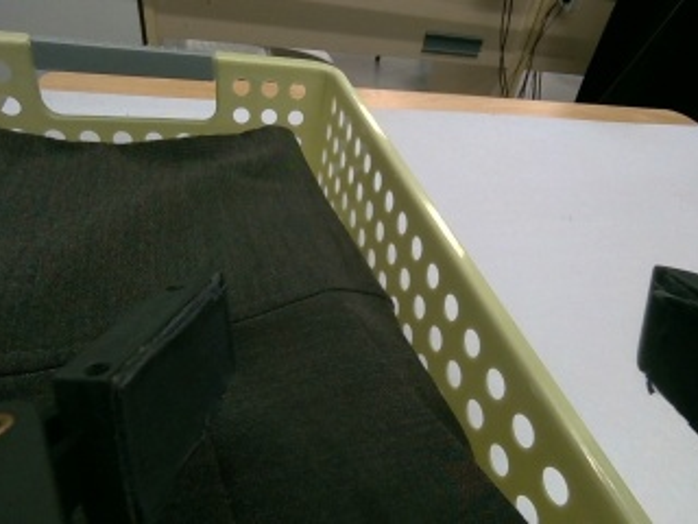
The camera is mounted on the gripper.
How far does the camera sit from the basket wall at pixel (402, 234)?
Answer:
approx. 186 mm
What is the Euclidean distance between the dark cloth at pixel (86, 239) and point (470, 40)?
Answer:
approx. 1606 mm
distance camera the dark cloth at pixel (86, 239)
Answer:
approx. 152 mm
Where along the depth axis is point (548, 88), counting from the camera?
Answer:
approx. 1840 mm
How much distance separates the camera from point (576, 29)?
Answer:
approx. 1563 mm
farther from camera: point (592, 450) than point (212, 77)?
Answer:
no
